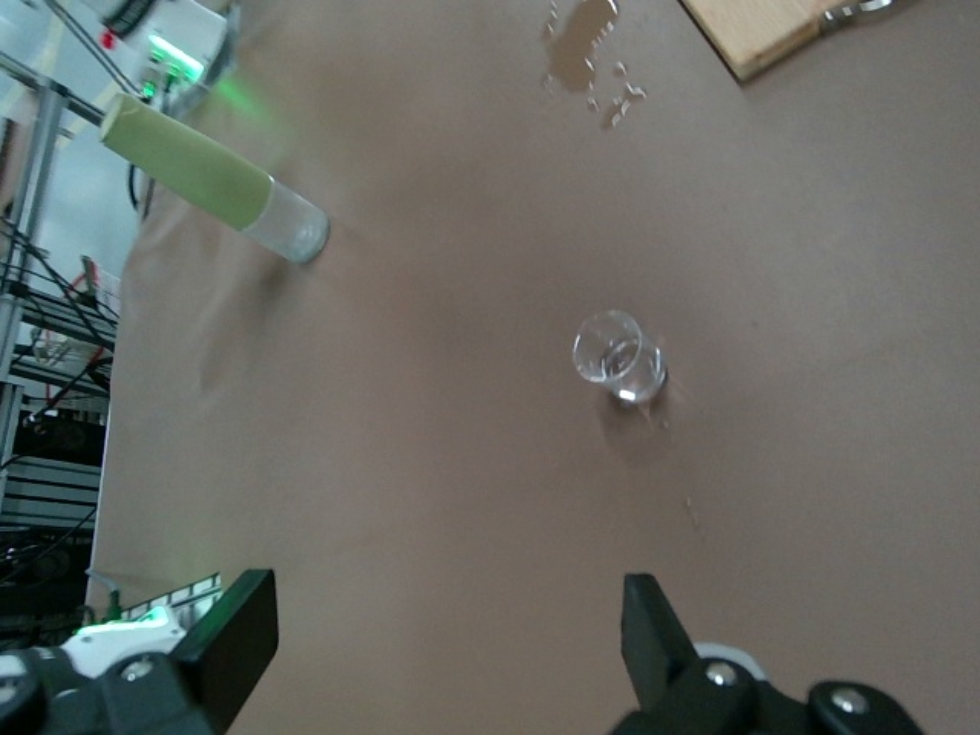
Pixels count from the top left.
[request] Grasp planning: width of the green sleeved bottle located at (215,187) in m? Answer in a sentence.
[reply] A grasp on the green sleeved bottle located at (215,187) requires a jaw opening of about 0.066m.
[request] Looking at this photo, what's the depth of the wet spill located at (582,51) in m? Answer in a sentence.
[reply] The z-distance from the camera to the wet spill located at (582,51) is 0.563m.
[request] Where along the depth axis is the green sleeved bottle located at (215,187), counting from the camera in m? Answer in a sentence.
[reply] The green sleeved bottle located at (215,187) appears at a camera distance of 0.593m.
